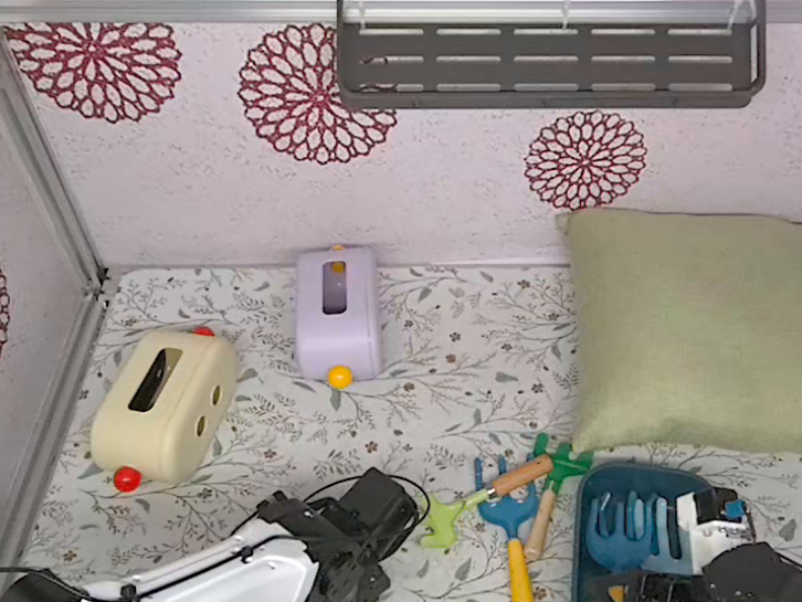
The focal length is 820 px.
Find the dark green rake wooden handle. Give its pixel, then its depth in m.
(566, 464), 1.018 m
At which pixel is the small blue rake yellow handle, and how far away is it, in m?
(514, 511), 0.982 m
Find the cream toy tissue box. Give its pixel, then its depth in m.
(164, 400), 0.965 m
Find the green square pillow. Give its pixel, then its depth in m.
(714, 334), 0.996 m
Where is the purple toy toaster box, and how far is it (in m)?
(338, 326), 1.050 m
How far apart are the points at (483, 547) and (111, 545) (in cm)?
43.3
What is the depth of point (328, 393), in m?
1.10
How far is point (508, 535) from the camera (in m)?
0.96
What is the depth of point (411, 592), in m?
0.92
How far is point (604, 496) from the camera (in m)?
0.98
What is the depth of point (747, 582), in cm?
59.0
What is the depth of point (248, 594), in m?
0.56
